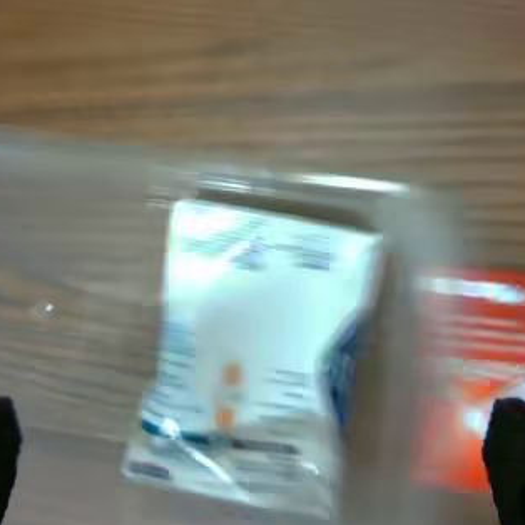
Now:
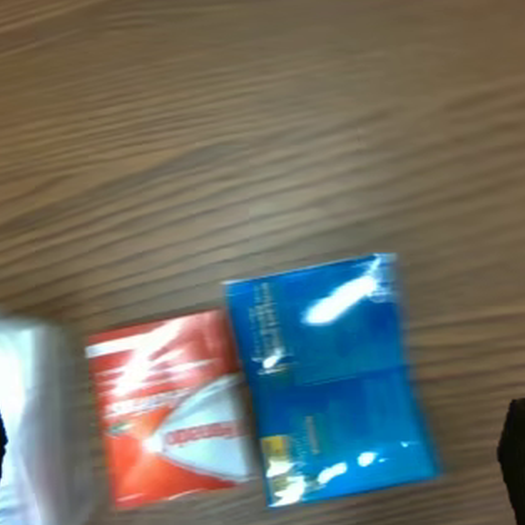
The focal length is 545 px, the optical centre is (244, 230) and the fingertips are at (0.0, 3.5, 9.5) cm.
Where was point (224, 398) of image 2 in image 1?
out of view
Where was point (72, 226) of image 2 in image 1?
[400, 122]
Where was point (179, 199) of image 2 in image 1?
out of view
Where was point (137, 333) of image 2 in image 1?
[483, 280]
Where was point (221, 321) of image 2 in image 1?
out of view
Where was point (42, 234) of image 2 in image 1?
[360, 121]
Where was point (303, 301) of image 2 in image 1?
out of view
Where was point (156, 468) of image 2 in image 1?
[467, 449]
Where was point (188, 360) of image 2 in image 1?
out of view
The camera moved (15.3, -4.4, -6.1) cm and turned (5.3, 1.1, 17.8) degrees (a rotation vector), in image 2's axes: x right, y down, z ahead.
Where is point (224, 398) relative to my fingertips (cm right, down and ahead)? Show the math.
Same point in image 1: out of view, so can't triangulate
Depth ≈ 26.8 cm
Right of the camera = (x - centre x) · depth / focal length = (224 - 244) · 26.8 / 545 = -1.0 cm
Down from the camera = (y - centre y) · depth / focal length = (398 - 230) · 26.8 / 545 = 8.3 cm
From the fingertips = (right, down, depth) - fingertips = (-1.0, 8.3, 26.8) - (0.0, 3.5, 9.5) = (-1.0, 4.8, 17.3) cm
Between the fingers? no
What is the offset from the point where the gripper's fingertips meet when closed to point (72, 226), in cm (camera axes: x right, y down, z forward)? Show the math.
Same point in image 1: (400, 122)
Lens distortion: small
With the camera's turn undone = (400, 122) rotated by (-5.3, -1.1, -17.8) degrees = (354, 133)
Disparity in x = 354 - 72 = 282 px
Pixels from centre = 354 - 244 = 110 px
Depth = (focal length · move right - pixels from centre · move ahead) / disparity = (545 · 15.3 - 110 · (-6.1)) / 282 = (8338.5 - (-671)) / 282 = 9009.5 / 282 = 31.9 cm
Right of the camera = (x - centre x) · depth / focal length = (72 - 244) · 31.9 / 545 = -10.1 cm
Down from the camera = (y - centre y) · depth / focal length = (226 - 230) · 31.9 / 545 = -0.2 cm
From the fingertips = (right, down, depth) - fingertips = (-10.1, -0.2, 31.9) - (0.0, 3.5, 9.5) = (-10.1, -3.7, 22.4) cm
Between the fingers? no
